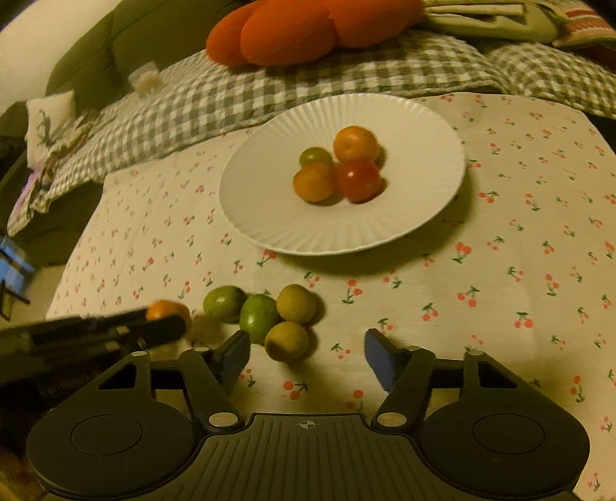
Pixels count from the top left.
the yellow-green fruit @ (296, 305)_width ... 1.0 inches
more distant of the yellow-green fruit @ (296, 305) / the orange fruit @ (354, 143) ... the orange fruit
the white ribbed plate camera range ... 8.5 inches
